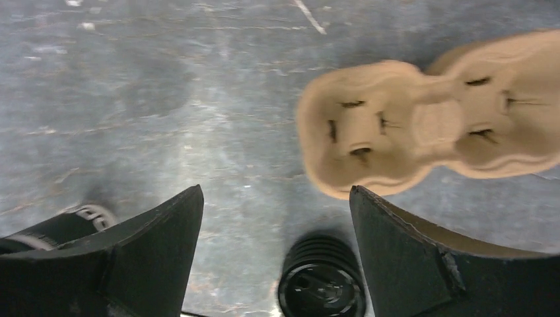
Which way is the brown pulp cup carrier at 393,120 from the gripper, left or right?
Right
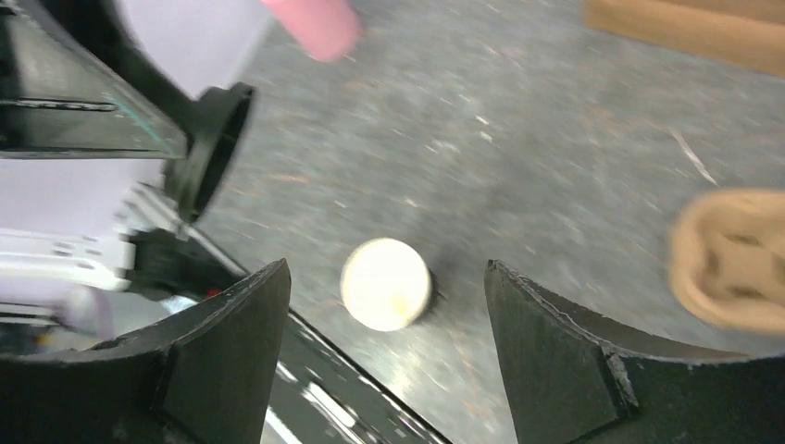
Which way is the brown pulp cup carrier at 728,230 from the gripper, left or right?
Right
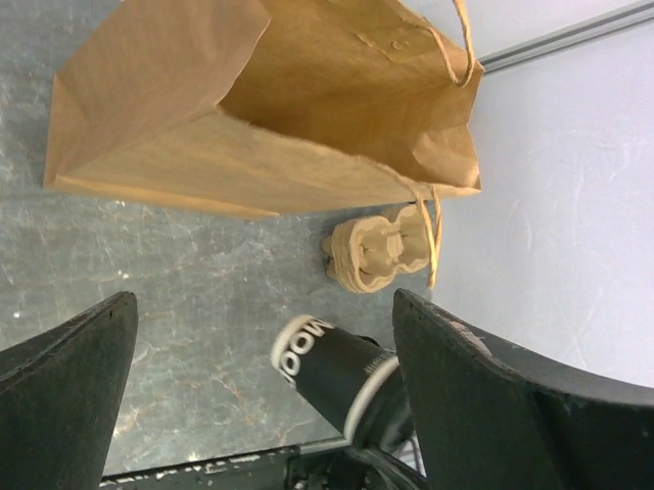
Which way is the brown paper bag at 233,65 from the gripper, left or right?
Left
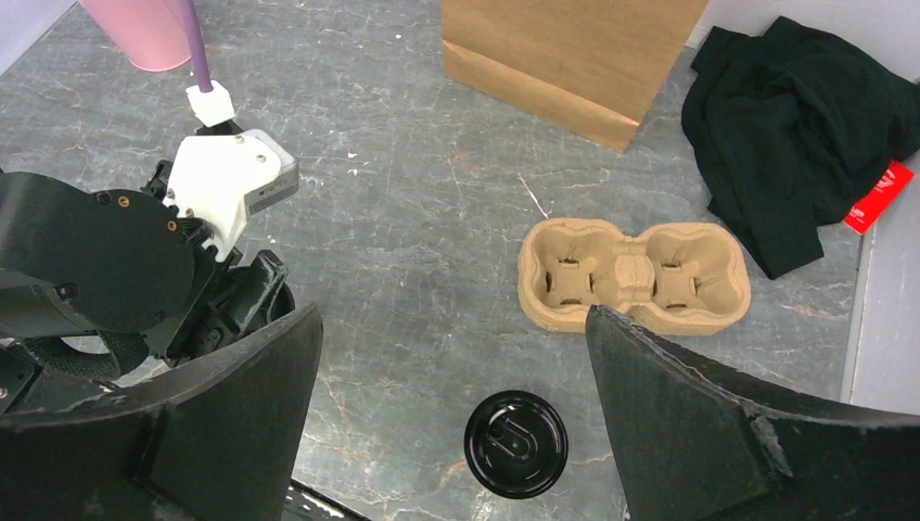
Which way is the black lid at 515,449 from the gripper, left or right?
Right
